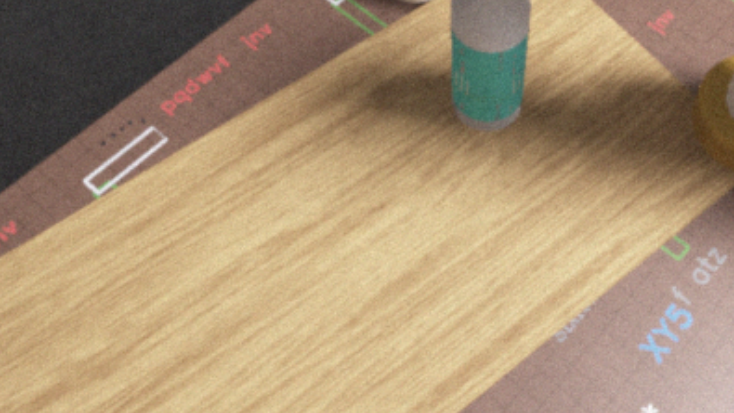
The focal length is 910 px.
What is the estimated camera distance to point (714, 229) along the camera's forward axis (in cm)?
70.7

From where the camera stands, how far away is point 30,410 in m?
0.697

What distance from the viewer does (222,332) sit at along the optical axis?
70.8 cm

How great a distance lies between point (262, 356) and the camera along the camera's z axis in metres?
0.696

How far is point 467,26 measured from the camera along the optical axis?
656 millimetres

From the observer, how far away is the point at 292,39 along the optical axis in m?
0.832

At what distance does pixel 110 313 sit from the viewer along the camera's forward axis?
28.52 inches

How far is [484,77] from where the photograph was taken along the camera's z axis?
0.699 metres
